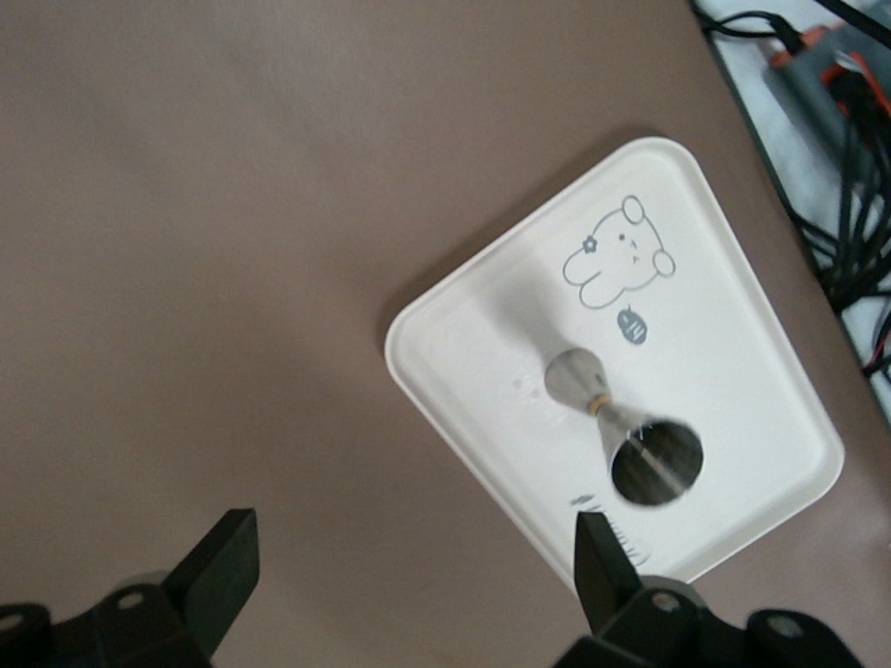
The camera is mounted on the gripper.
The move that takes the tool tip to the tray at pixel [724, 294], in its own frame, is 19.0cm to the right, 7.5cm up and 19.6cm forward.
